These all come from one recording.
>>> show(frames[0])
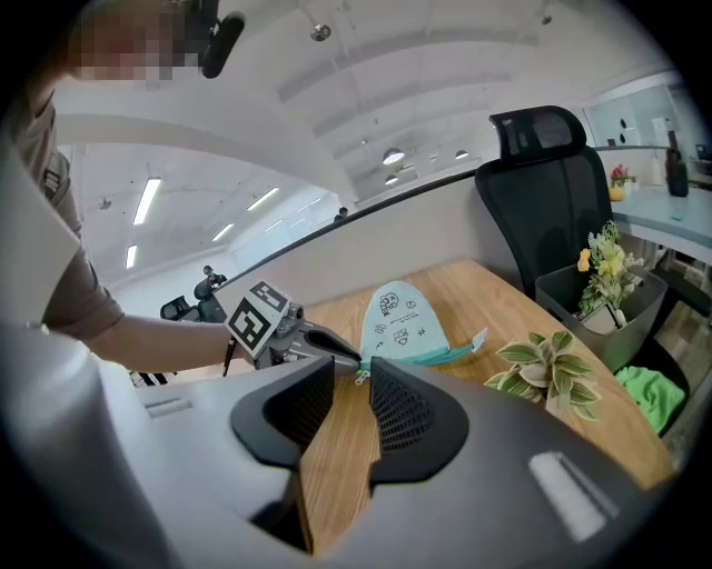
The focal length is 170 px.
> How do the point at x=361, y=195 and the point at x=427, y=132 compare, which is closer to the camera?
point at x=427, y=132
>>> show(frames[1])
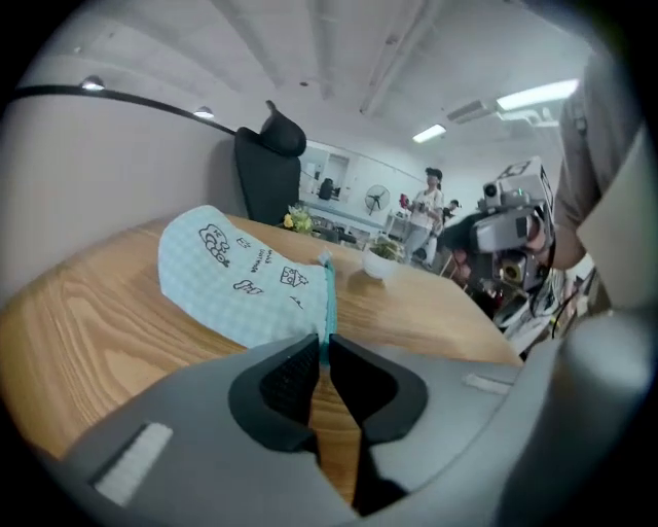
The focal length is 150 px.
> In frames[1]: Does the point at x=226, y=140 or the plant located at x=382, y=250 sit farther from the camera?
point at x=226, y=140
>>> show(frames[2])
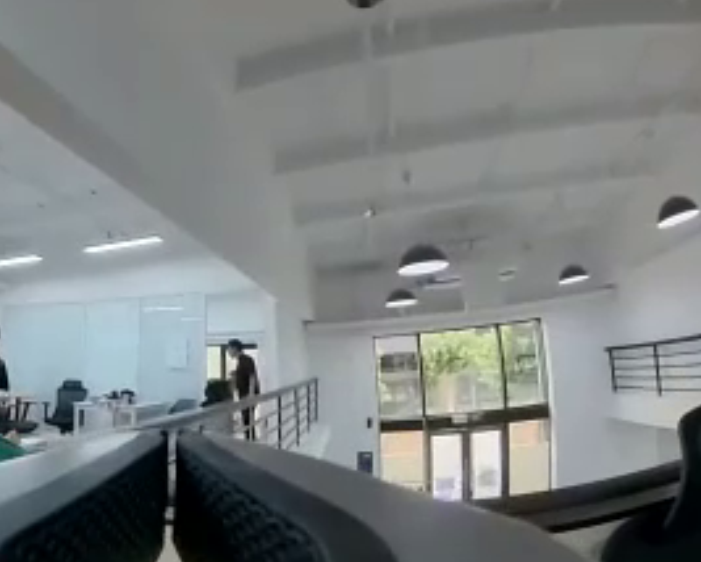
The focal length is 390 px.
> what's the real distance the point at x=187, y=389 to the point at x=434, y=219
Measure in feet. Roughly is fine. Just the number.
15
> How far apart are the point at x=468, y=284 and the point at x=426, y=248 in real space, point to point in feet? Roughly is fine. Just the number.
10
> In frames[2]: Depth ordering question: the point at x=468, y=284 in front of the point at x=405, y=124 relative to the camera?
no
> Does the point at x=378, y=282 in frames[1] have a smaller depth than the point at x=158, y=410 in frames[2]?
yes
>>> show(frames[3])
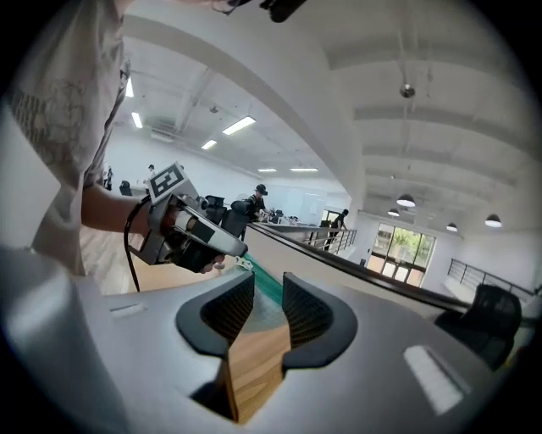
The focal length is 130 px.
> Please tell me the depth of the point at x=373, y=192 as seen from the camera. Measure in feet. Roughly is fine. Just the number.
18
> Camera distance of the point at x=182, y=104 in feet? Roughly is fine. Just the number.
9
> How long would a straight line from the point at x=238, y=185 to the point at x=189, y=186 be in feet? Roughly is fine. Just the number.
24
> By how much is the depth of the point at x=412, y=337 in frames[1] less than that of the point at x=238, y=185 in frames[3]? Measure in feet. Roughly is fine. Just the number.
23
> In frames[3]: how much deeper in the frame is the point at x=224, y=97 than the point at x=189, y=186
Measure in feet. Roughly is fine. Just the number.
8
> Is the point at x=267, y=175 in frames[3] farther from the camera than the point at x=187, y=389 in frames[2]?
yes
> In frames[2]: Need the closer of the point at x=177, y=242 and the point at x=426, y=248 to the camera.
point at x=426, y=248
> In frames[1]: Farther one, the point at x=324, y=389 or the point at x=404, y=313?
point at x=404, y=313
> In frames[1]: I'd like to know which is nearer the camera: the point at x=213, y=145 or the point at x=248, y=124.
point at x=213, y=145
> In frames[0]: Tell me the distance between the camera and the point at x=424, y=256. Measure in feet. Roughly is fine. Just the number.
2
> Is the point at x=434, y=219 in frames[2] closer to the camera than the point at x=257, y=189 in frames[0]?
no
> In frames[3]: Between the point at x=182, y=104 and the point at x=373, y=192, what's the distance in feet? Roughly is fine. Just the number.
29
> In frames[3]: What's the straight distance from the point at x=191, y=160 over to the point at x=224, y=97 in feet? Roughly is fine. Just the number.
12
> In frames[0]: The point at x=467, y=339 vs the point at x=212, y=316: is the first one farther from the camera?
no
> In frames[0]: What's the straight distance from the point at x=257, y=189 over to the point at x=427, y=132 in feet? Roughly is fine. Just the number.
20
